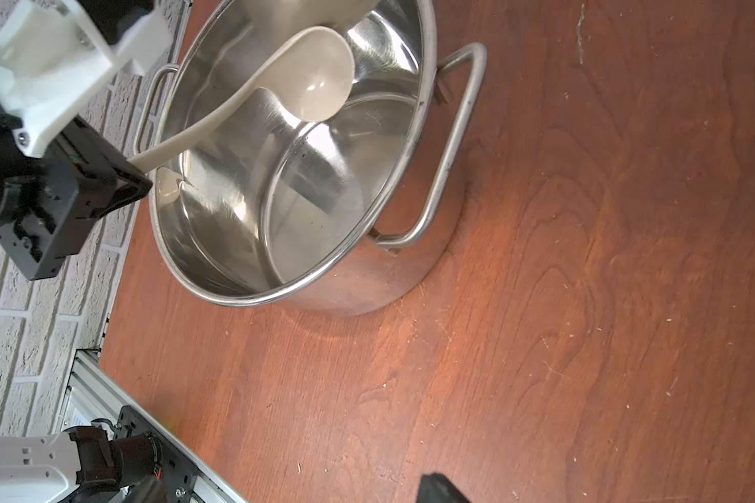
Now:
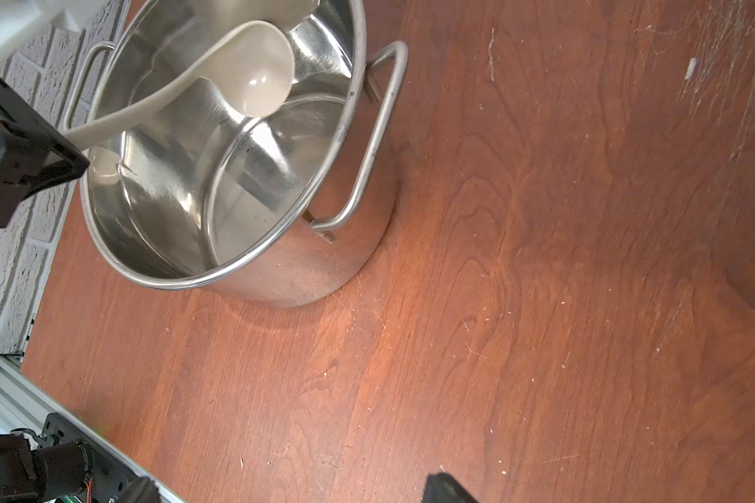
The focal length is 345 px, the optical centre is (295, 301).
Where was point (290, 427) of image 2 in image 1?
[347, 436]
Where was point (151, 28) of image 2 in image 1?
[209, 47]
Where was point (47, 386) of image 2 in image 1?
[121, 380]
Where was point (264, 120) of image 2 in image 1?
[321, 123]
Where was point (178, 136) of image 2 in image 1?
[230, 145]
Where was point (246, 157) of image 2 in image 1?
[300, 161]
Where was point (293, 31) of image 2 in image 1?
[352, 30]
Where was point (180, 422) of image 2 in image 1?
[240, 423]
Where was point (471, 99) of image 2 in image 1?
[553, 87]
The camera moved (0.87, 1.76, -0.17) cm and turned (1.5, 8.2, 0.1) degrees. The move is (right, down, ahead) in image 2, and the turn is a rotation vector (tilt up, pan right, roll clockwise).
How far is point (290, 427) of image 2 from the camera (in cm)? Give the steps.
Same point in image 1: (347, 436)
Lens distortion: small, but non-square pixels can throw off triangulation
Estimated depth ≈ 36.5 cm
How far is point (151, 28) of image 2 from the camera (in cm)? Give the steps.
Same point in image 1: (209, 47)
Lens distortion: small, but non-square pixels can throw off triangulation
Estimated depth ≈ 31.9 cm
